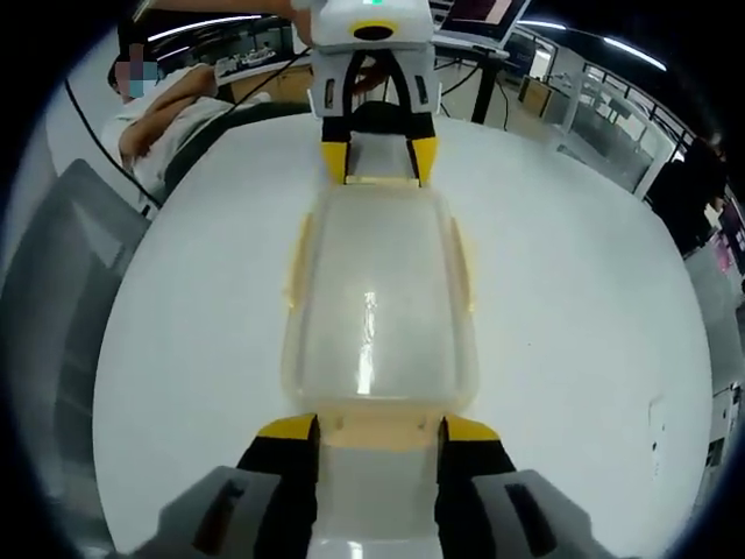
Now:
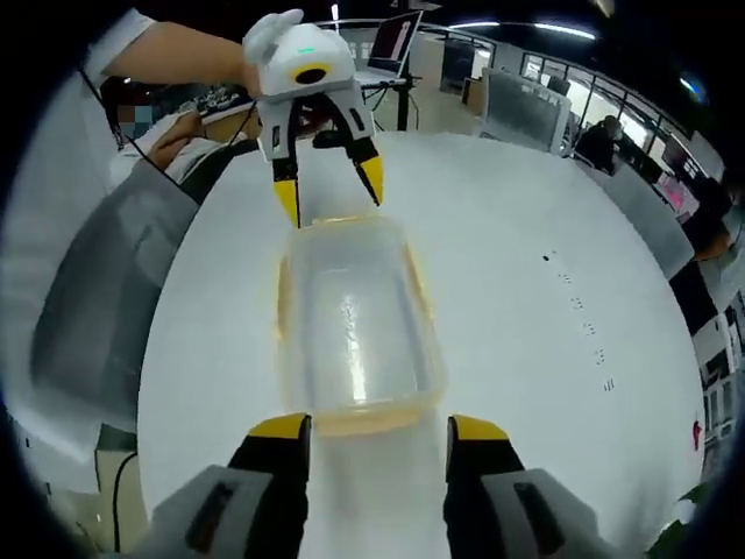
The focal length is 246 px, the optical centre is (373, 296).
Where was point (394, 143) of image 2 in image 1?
[487, 149]
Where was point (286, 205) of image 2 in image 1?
moved
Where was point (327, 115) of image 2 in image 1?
moved
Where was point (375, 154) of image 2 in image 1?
moved
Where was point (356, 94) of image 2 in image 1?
moved
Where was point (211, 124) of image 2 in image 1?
[236, 81]
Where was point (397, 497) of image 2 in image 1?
out of view
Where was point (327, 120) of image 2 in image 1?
moved
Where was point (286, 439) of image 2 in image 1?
on the gripper
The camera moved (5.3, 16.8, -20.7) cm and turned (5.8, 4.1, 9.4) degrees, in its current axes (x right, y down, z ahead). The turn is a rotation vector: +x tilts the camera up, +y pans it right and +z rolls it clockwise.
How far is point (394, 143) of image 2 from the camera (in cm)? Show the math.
Match in image 1: (487, 149)
Lens distortion: too large to triangulate
Estimated depth ≈ 49.4 cm
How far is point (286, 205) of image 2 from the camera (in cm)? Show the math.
Match in image 1: it moved, so can't triangulate
Estimated depth ≈ 20.4 cm
